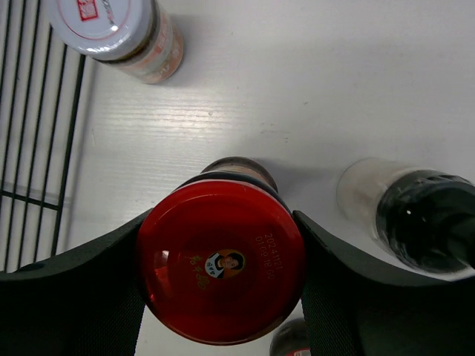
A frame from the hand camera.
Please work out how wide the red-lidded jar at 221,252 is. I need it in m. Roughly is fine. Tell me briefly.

The width of the red-lidded jar at 221,252 is 0.06m.

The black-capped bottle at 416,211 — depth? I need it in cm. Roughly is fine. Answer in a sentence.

Seen from the camera, the black-capped bottle at 416,211 lies at a depth of 15cm.

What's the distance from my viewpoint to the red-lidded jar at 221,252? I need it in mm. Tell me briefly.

The red-lidded jar at 221,252 sits 104mm from the camera.

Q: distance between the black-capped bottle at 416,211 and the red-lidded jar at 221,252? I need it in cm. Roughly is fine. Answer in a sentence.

A straight line from the black-capped bottle at 416,211 to the red-lidded jar at 221,252 would be 11cm long.

